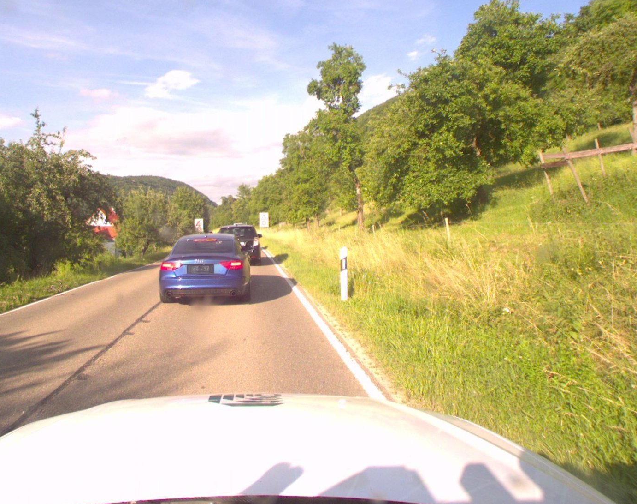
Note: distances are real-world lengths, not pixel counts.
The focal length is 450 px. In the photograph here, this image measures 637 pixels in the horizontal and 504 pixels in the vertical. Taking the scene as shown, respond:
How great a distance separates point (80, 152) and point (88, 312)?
1602cm

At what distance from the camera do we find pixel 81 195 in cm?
1874

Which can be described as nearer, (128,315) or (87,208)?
(128,315)

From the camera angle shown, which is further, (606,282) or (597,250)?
(597,250)

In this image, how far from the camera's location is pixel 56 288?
35.9ft

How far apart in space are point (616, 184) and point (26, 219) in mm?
19703

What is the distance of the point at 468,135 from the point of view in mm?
20467

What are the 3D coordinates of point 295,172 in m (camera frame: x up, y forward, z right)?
(6.30, 35.73, -2.07)

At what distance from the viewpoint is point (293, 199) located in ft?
117

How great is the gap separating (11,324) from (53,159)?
13.3 m

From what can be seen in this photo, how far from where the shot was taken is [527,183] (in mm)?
21774

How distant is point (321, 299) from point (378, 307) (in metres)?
1.56

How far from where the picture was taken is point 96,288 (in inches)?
450

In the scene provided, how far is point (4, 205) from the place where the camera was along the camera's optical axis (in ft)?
44.6

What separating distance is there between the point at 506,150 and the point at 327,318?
14558mm

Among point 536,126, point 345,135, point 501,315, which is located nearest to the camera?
point 501,315

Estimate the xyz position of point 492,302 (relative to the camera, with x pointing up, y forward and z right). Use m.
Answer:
(-0.62, 6.28, 2.14)

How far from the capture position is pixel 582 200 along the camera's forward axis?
1288cm

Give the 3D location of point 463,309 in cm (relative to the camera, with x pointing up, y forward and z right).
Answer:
(-76, 662, 189)

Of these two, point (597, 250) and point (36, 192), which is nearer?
point (597, 250)

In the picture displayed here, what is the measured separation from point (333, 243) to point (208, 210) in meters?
56.6

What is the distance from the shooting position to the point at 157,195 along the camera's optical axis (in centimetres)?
3894

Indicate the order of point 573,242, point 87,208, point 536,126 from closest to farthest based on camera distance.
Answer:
point 573,242
point 87,208
point 536,126
